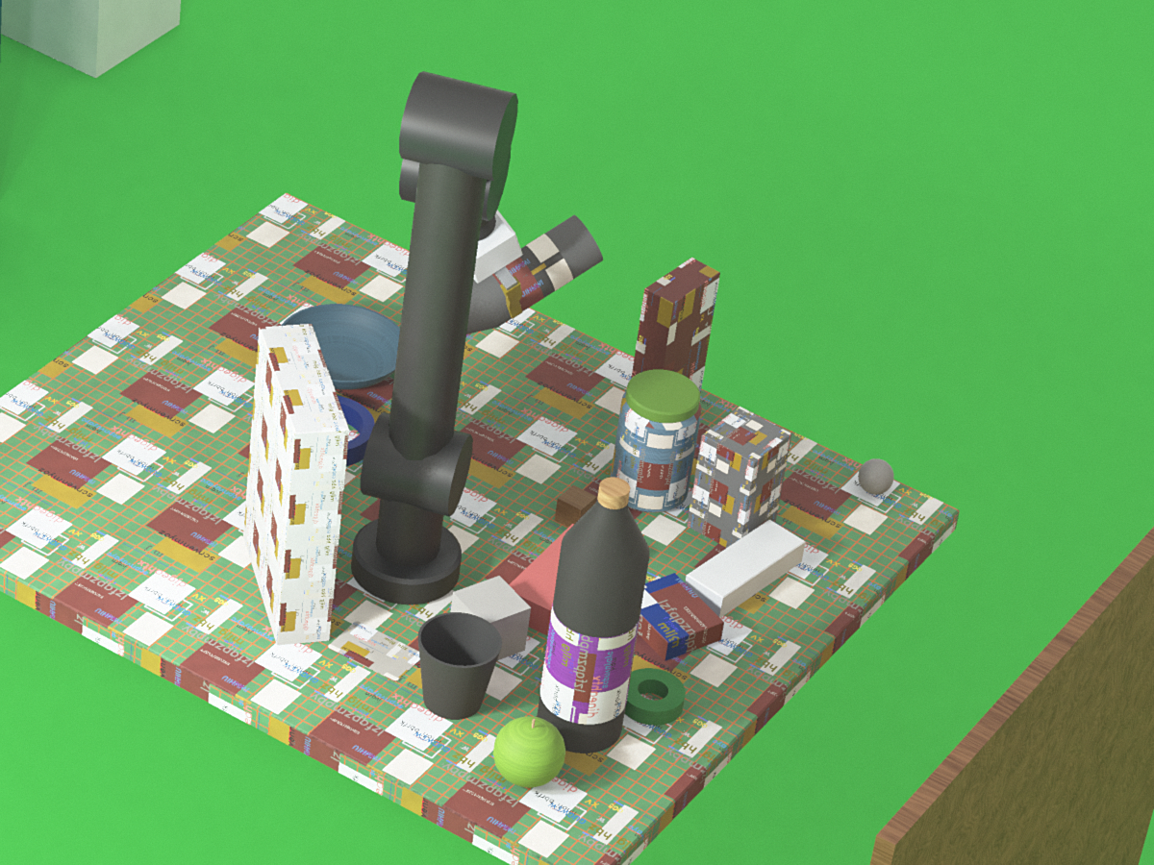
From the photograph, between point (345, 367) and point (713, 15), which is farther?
point (713, 15)

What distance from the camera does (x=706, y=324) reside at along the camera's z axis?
4.366 meters

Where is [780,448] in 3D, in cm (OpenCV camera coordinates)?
(21.8, 1.7, 420.0)

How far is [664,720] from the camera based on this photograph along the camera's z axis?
13.126 feet

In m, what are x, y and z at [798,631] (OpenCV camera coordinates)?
(0.235, 0.211, 4.145)

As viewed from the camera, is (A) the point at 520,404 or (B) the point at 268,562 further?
(A) the point at 520,404

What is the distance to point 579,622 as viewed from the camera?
12.647 feet

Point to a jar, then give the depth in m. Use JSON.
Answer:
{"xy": [657, 439], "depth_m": 4.208}

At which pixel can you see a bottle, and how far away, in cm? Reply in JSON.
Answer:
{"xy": [536, 273], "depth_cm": 427.9}

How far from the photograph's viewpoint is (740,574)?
4162 mm

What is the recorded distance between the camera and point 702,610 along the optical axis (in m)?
4.113

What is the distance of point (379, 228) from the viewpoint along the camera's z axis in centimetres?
613.1

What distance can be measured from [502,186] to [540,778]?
2.114 ft

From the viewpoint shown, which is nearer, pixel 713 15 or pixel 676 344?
pixel 676 344

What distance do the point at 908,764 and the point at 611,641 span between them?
4.868 ft

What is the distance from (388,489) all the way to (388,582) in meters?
0.111

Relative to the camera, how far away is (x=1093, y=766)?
4075mm

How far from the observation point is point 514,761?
3.867m

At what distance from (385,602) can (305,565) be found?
0.158 metres
